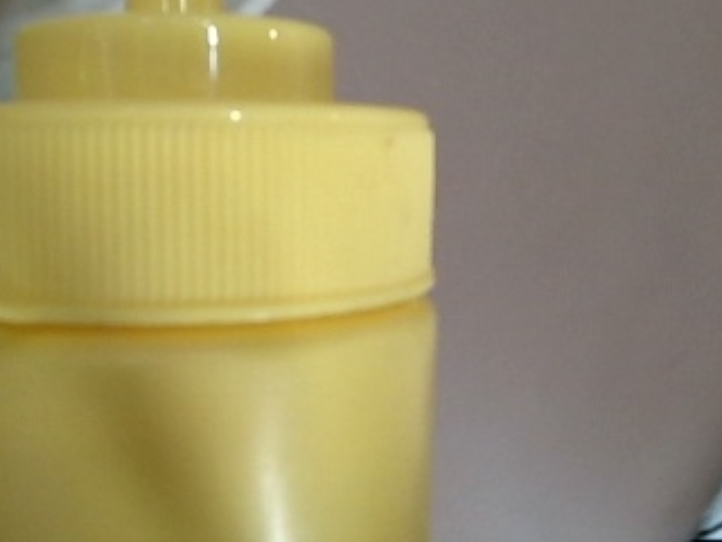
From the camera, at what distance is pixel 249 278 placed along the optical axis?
77 millimetres

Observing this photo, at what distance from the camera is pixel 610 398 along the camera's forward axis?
46.1 centimetres

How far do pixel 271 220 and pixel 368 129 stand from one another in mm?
14

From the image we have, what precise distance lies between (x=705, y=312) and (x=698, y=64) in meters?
0.166

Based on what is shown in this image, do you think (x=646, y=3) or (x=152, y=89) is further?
(x=646, y=3)

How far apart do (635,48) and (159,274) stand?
26.6 cm

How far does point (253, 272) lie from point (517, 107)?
23.0cm

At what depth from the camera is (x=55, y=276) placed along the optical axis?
0.074m

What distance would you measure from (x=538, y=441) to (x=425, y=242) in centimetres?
37.2

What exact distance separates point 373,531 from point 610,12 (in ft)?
0.785

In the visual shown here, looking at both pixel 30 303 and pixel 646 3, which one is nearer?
pixel 30 303

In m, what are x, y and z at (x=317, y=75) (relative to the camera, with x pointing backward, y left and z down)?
(-0.140, 0.007, -0.031)

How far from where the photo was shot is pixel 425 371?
97 mm

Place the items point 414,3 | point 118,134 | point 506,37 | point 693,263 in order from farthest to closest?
point 693,263, point 506,37, point 414,3, point 118,134

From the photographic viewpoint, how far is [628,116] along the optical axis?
12.81 inches

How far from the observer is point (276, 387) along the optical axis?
7.9cm

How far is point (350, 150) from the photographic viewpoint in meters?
0.082

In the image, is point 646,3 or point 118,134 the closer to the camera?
point 118,134

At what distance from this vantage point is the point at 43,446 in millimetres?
77

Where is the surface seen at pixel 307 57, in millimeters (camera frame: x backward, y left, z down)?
(-132, 8, -32)

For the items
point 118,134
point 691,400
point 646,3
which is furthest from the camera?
point 691,400

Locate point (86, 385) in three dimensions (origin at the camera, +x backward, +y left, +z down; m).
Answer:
(-0.075, 0.024, 0.010)

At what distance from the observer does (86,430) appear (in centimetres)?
7.6
